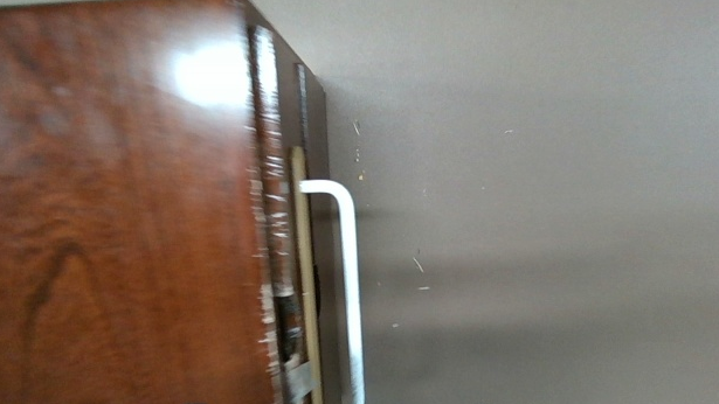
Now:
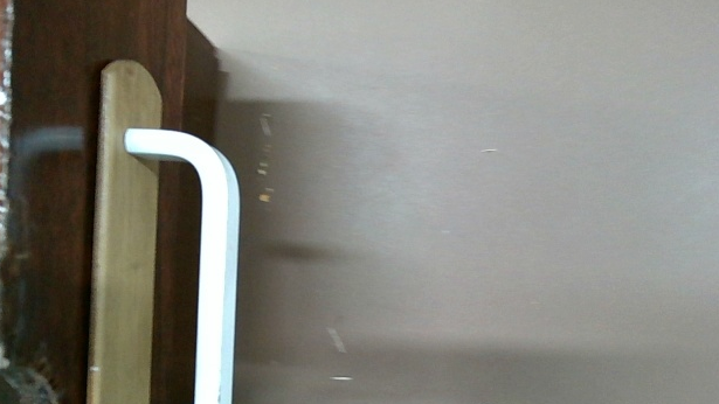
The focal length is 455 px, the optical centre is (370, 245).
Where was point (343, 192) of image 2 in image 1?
[413, 168]
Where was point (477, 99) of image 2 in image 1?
[497, 98]
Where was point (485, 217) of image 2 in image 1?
[507, 176]
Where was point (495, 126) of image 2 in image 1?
[510, 115]
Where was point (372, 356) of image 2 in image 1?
[441, 272]
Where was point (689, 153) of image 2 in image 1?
[634, 121]
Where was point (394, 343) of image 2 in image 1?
[455, 262]
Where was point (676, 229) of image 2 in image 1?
[627, 171]
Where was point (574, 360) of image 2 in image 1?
[567, 259]
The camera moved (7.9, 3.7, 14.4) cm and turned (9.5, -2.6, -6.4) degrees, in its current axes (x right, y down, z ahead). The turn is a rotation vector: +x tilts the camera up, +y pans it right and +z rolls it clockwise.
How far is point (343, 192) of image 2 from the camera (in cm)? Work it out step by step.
Match in image 1: (413, 168)
Lens distortion: small
Corrected for the turn = (413, 168) rotated by (-9.5, 2.6, 6.4) degrees = (437, 250)
Shift in x = 437 - 343 = 94 px
Pixels from centre = 437 - 370 = 67 px
Depth = (focal length * move right - pixels from centre * move ahead) / shift = (455 * 7.9 - 67 * 14.4) / 94 = (3594.5 - 964.8) / 94 = 2629.7 / 94 = 28.0 cm
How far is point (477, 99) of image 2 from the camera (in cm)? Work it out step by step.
Match in image 1: (497, 98)
Lens distortion: small
Corrected for the turn = (497, 98) rotated by (-9.5, 2.6, 6.4) degrees = (526, 192)
Shift in y = 192 - 99 = 93 px
Pixels from centre = 192 - 245 = -53 px
Depth = (focal length * move down - pixels from centre * move ahead) / shift = (455 * 3.7 - (-53) * 14.4) / 93 = (1683.5 - (-763.2)) / 93 = 2446.7 / 93 = 26.3 cm
